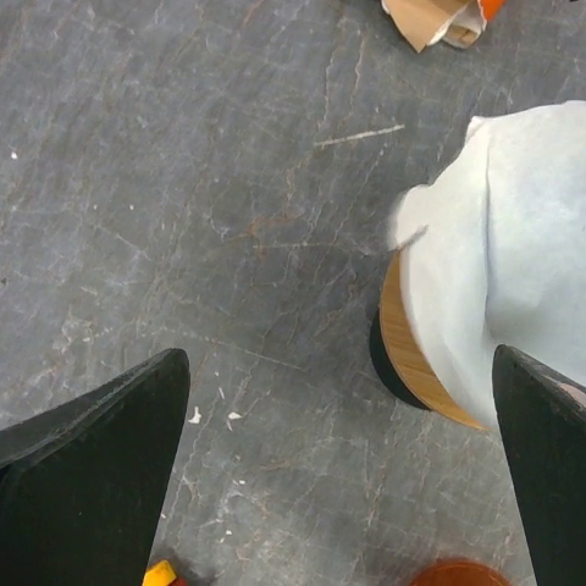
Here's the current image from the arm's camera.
Compute the lateral displacement of the coffee filter at pixel (576, 244) from the center of the fingertips. In inches, please. Roughly is fine. Use signs: + is right.
Answer:
+3
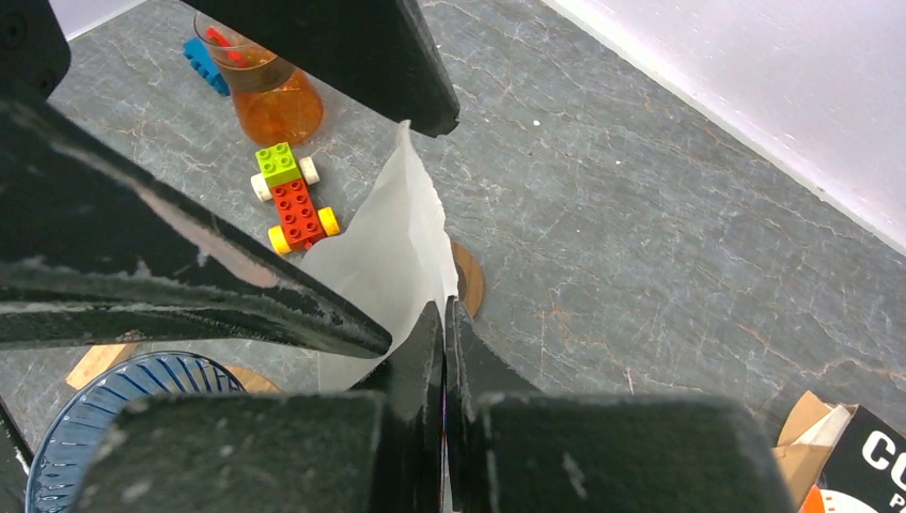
Compute the lateral displacement of the orange carafe at pixel (275, 94) from the center of the fingertips. In inches, please. Roughly is fine. Count right as positive.
Answer:
-7
